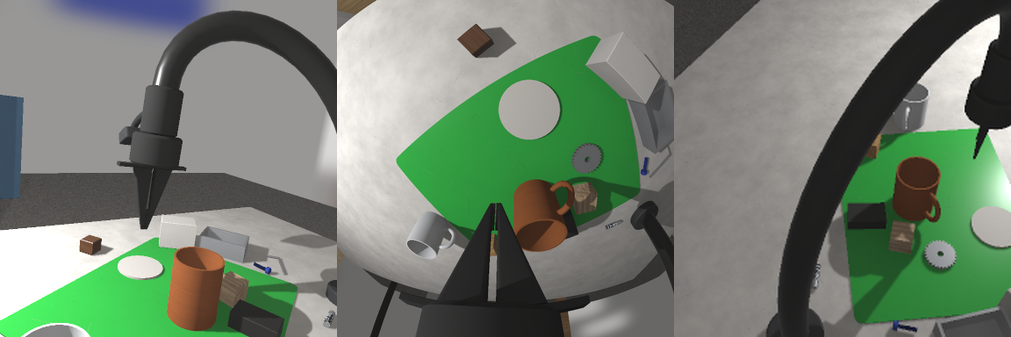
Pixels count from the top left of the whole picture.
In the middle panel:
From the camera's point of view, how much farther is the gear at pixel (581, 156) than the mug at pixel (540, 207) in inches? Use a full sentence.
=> Taking the mug at pixel (540, 207) as the reference, the gear at pixel (581, 156) is farther away by 1.3 in.
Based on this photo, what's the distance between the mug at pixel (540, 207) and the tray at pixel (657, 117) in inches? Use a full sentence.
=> The real-world distance between the mug at pixel (540, 207) and the tray at pixel (657, 117) is approximately 11.4 in.
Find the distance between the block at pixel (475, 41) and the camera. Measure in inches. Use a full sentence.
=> Seen from the camera, the block at pixel (475, 41) lies at a depth of 6.5 in.
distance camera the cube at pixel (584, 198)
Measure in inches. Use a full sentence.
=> The z-distance from the camera to the cube at pixel (584, 198) is 10.2 in.
